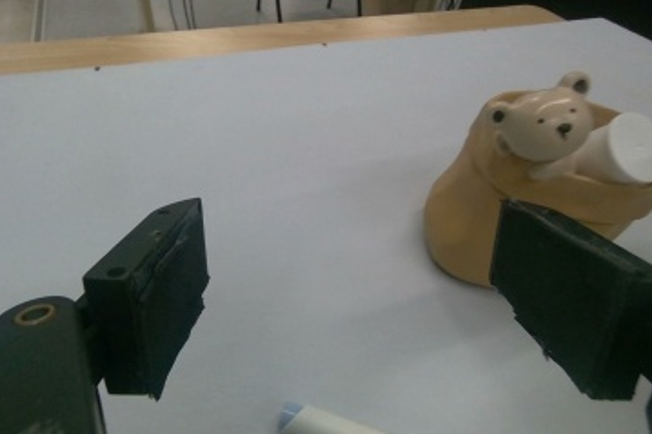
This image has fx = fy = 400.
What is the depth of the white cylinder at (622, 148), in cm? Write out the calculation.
Actual size ≈ 2.5 cm
Endpoints: (622, 115), (622, 182)
Size in the image = 182 - 115 = 67 px
Depth = focal length · actual size / size in the image = 400 · 2.5 / 67 = 14.9 cm
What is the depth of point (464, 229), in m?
0.184
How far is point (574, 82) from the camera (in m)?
0.137
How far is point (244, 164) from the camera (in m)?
0.252
